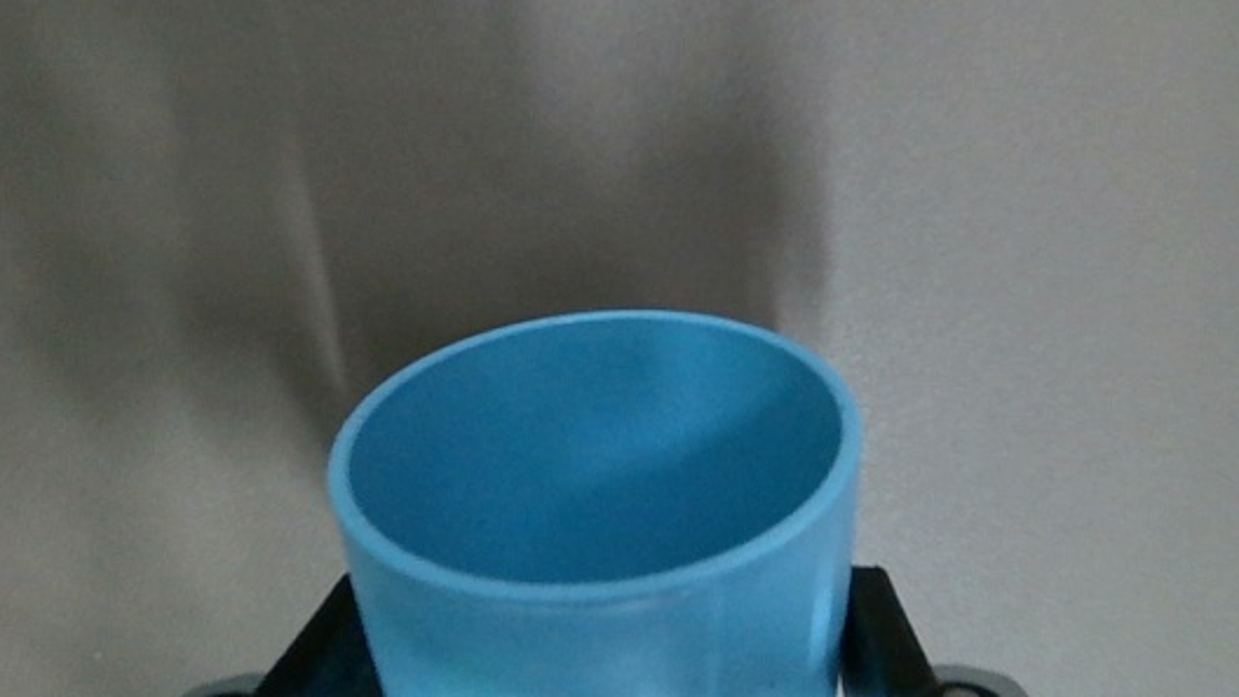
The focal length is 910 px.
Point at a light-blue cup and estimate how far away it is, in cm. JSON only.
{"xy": [594, 508], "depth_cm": 16.3}
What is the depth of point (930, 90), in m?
0.171
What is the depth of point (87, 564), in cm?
17.5
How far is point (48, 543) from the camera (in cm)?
17.3
